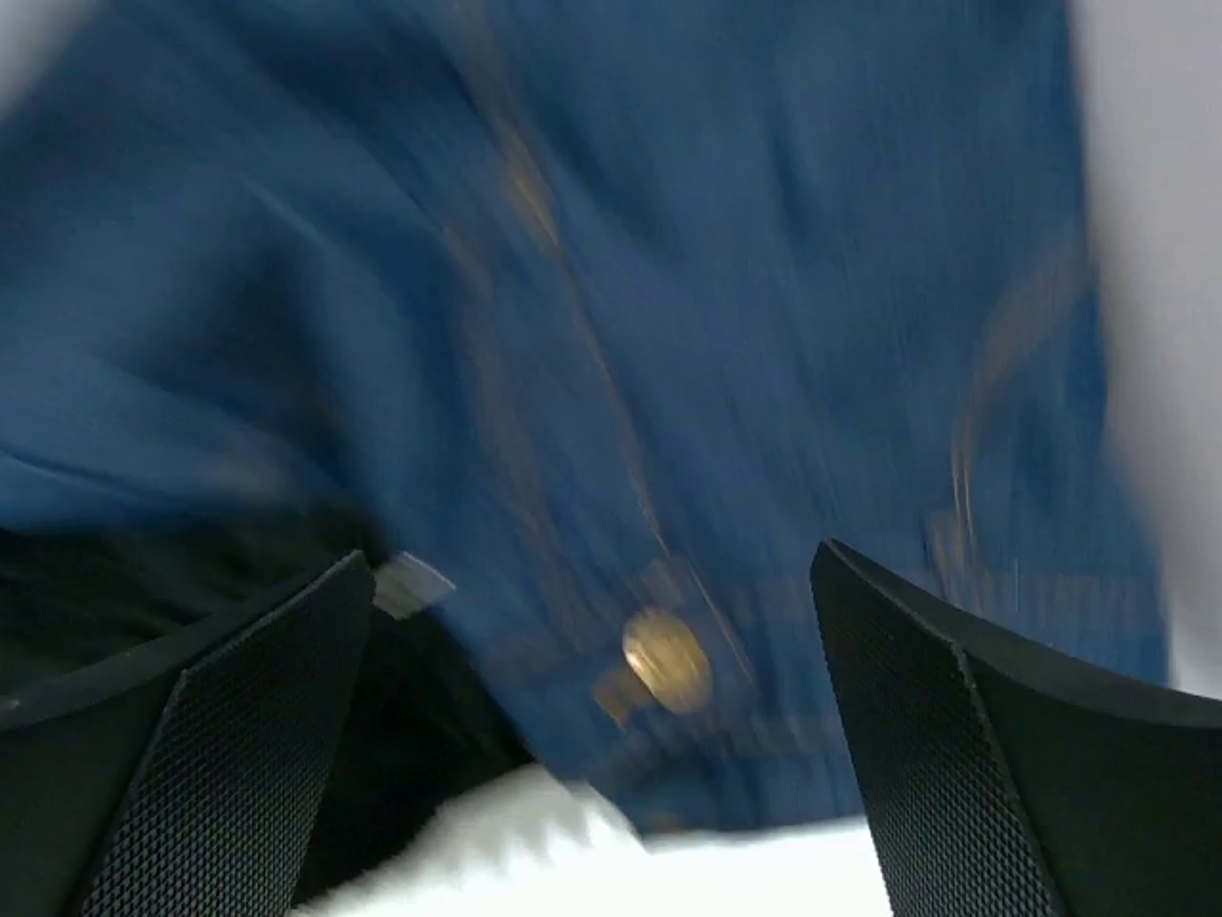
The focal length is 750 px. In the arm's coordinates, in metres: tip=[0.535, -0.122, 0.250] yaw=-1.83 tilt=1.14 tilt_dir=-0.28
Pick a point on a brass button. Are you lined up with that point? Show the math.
Brass button: pixel (663, 654)
Going straight down, the gripper lands at: (586, 601)
Error right in the picture ≈ 0.024 m
Error up in the picture ≈ -0.016 m
Picture right, in the arm's axes = (cos(yaw), sin(yaw)) = (cos(-1.83), sin(-1.83)) = (-0.256, -0.967)
Picture up, in the arm's axes = (-sin(yaw), cos(yaw)) = (0.967, -0.256)
Move = error right × picture right + error up × picture up = 0.024 × (-0.256, -0.967) + (-0.016) × (0.967, -0.256) = (-0.022, -0.019) m
Goal = tip + move = (0.535, -0.122) + (-0.022, -0.019) = (0.513, -0.141) m
Distance to move = √((-0.022)² + (-0.019)²) = 0.029 m
Lined up (within 0.02 m)? 0.029 ≥ 0.02, so no
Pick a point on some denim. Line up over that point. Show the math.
Denim: pixel (308, 234)
Going straight down, the gripper lands at: (586, 601)
Error right in the picture ≈ -0.083 m
Error up in the picture ≈ 0.107 m
Picture right, in the arm's axes = (cos(yaw), sin(yaw)) = (cos(-1.83), sin(-1.83)) = (-0.256, -0.967)
Picture up, in the arm's axes = (-sin(yaw), cos(yaw)) = (0.967, -0.256)
Move = error right × picture right + error up × picture up = -0.083 × (-0.256, -0.967) + 0.107 × (0.967, -0.256) = (0.125, 0.053) m
Goal = tip + move = (0.535, -0.122) + (0.125, 0.053) = (0.660, -0.069) m
Distance to move = √(0.125² + 0.053²) = 0.136 m
Lined up before moving (within 0.02 m)? 0.136 ≥ 0.02, so no
